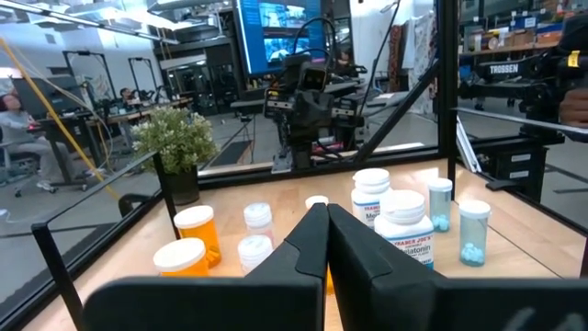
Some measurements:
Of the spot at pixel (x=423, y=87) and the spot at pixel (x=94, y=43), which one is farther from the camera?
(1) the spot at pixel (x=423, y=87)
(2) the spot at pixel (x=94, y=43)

(2)

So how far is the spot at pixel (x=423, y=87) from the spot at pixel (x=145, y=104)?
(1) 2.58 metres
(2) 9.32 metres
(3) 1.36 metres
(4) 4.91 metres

(4)

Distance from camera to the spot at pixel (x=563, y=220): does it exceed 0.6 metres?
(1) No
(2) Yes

(1)

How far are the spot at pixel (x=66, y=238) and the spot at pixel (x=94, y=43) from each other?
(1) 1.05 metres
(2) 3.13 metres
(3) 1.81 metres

(2)

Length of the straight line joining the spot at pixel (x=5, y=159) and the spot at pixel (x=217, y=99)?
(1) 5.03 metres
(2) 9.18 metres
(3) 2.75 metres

(3)

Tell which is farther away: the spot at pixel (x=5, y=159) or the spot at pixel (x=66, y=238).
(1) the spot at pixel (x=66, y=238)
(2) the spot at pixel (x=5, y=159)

(2)

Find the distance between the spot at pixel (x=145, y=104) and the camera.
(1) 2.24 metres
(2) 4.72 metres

(2)

